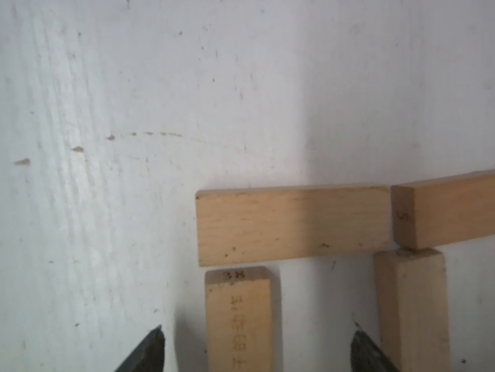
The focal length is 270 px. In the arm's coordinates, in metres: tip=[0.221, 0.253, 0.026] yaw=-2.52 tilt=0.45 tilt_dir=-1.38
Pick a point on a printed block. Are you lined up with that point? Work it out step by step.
Printed block: at (238, 350)
Spot straight below the gripper: (250, 338)
Error right in the image ~ -0.004 m
Error up in the image ~ -0.003 m
Image right, in the arm's axes = (cos(yaw), sin(yaw)) = (cos(-2.52), sin(-2.52)) = (-0.813, -0.582)
Image up, in the arm's axes = (-sin(yaw), cos(yaw)) = (0.582, -0.813)
Move = error right * image right + error up * image up = -0.004 * (-0.813, -0.582) + (-0.003) * (0.582, -0.813) = (0.002, 0.005) m
Target = tip + move = (0.221, 0.253) + (0.002, 0.005) = (0.223, 0.258) m
Distance to move = sqrt(0.002**2 + 0.005**2) = 0.005 m
Lined up (within 0.02 m)? 0.005 < 0.02, so yes
